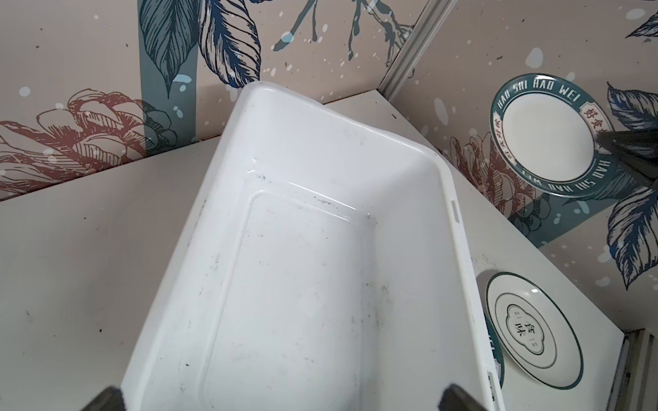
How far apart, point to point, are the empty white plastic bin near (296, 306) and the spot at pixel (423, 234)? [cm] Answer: 19.1 centimetres.
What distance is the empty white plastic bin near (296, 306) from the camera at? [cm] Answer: 43.8 centimetres.
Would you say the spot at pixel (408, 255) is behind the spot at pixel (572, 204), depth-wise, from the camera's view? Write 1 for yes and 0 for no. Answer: 0
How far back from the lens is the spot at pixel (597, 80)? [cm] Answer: 66.3 centimetres.
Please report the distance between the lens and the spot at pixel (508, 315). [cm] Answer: 61.0 centimetres.
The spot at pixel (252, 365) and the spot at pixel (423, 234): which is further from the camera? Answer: The spot at pixel (423, 234).
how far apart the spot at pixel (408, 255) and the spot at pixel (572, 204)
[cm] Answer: 48.6 centimetres.
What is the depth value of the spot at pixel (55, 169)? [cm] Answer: 38.7 centimetres.
